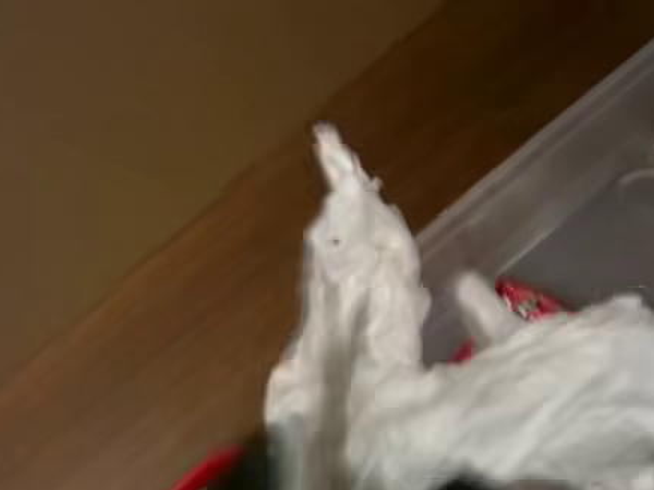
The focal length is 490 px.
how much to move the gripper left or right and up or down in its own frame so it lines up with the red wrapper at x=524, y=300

0.118 meters right, 0.085 meters down

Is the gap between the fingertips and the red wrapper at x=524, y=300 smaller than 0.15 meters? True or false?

false

